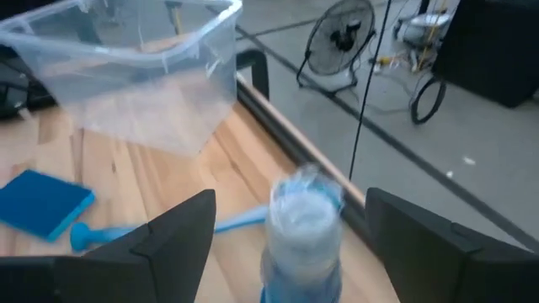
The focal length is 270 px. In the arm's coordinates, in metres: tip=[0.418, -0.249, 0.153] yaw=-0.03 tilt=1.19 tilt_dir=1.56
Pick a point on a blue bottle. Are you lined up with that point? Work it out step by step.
Blue bottle: pixel (304, 231)
Where the gripper would land if it went straight down: (293, 199)
Error right in the picture ≈ 0.002 m
Error up in the picture ≈ -0.015 m
Picture right, in the arm's axes = (cos(yaw), sin(yaw)) = (cos(-0.03), sin(-0.03)) = (1.000, -0.030)
Picture up, in the arm's axes = (-sin(yaw), cos(yaw)) = (0.030, 1.000)
Move = error right × picture right + error up × picture up = 0.002 × (1.000, -0.030) + (-0.015) × (0.030, 1.000) = (0.002, -0.015) m
Goal = tip + move = (0.418, -0.249) + (0.002, -0.015) = (0.420, -0.264) m
Distance to move = √(0.002² + (-0.015)²) = 0.015 m
Lined up (within 0.02 m)? 0.015 < 0.02, so yes
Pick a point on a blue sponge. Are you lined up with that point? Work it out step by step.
Blue sponge: pixel (42, 202)
Where the gripper would land if it went straight down: (293, 199)
Error right in the picture ≈ -0.267 m
Error up in the picture ≈ 0.115 m
Picture right, in the arm's axes = (cos(yaw), sin(yaw)) = (cos(-0.03), sin(-0.03)) = (1.000, -0.030)
Picture up, in the arm's axes = (-sin(yaw), cos(yaw)) = (0.030, 1.000)
Move = error right × picture right + error up × picture up = -0.267 × (1.000, -0.030) + 0.115 × (0.030, 1.000) = (-0.264, 0.123) m
Goal = tip + move = (0.418, -0.249) + (-0.264, 0.123) = (0.154, -0.126) m
Distance to move = √((-0.264)² + 0.123²) = 0.291 m
Lined up (within 0.02 m)? 0.291 ≥ 0.02, so no
